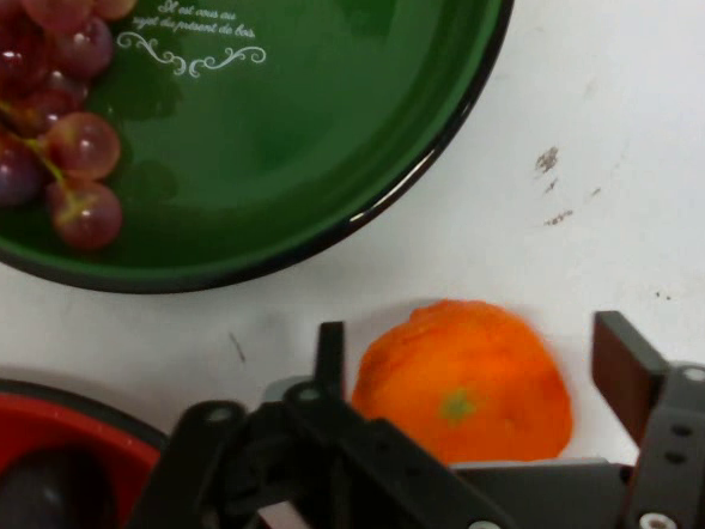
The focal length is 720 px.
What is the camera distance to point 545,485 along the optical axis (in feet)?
0.373

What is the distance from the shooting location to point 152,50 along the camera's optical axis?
10.16 inches

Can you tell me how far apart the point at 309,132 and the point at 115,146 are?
0.210ft

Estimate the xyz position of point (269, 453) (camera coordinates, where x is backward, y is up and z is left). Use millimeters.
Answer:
(-135, -35, 15)

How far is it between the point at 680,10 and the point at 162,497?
0.232m

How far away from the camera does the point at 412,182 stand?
221mm

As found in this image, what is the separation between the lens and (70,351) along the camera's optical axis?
0.249 m

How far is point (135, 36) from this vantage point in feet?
0.849

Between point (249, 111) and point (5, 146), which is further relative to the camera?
point (249, 111)

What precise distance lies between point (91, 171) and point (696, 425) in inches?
7.31

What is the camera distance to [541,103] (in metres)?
0.248

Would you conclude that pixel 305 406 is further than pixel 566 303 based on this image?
No

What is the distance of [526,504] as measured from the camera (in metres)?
0.109

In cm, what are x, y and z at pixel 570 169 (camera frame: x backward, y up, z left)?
(-24.4, 3.2, -7.3)

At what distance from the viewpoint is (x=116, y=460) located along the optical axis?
0.692 feet

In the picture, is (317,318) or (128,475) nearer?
(128,475)

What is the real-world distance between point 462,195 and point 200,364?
10.5cm
